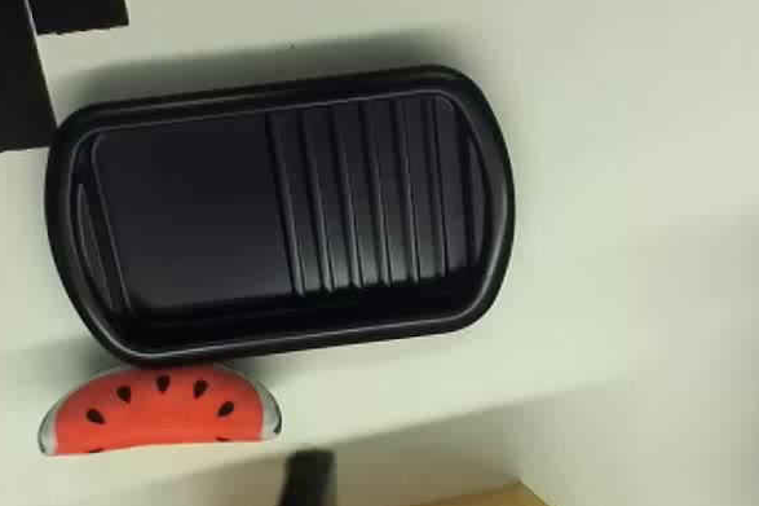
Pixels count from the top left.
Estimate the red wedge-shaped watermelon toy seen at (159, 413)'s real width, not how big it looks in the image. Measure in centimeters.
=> 4.4 cm
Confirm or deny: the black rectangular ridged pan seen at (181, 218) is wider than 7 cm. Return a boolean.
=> True
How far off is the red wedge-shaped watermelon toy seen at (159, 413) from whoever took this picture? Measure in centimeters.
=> 54.4 cm
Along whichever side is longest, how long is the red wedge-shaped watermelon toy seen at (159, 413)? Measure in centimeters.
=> 12.8 cm
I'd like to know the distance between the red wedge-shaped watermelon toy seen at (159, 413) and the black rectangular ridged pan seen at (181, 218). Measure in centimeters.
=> 11.4 cm
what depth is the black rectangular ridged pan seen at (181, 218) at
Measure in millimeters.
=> 551 mm
